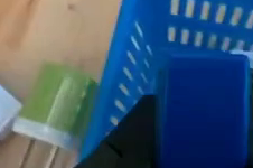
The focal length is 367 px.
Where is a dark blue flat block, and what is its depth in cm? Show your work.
Location: (204, 122)
Opposite edges: (158, 148), (247, 148)
Apparent size = 247 − 158 = 89 px
Real size ≈ 1.7 cm
Depth = focal length × real size ÷ apparent size = 367 × 1.7 ÷ 89 = 7.0 cm
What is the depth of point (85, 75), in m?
0.171
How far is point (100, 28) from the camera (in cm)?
20.8
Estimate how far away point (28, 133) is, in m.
0.160
